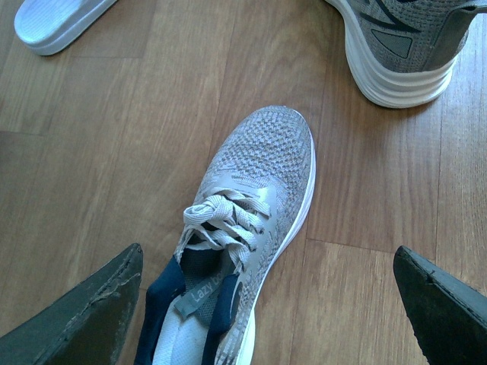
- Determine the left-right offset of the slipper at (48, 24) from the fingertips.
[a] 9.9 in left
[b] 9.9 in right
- [a]
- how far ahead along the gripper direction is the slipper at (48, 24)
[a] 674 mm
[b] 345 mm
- [b]
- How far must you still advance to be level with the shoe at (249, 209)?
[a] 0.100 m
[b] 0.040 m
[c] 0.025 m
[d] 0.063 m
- [a]
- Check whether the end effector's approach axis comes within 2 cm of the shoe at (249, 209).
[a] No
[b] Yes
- [a]
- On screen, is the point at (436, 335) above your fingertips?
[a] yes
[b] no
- [b]
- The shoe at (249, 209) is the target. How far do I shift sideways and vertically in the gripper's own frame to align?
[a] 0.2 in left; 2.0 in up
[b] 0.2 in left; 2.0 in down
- [b]
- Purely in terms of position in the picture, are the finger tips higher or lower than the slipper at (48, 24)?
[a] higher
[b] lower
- [b]
